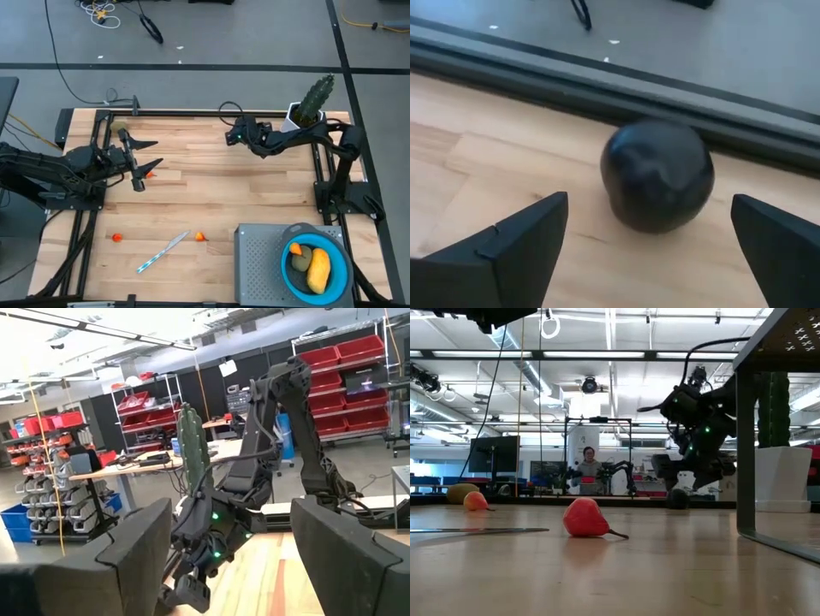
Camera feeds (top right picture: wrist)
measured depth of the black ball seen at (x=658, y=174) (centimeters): 12.2
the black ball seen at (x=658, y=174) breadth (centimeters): 5.3
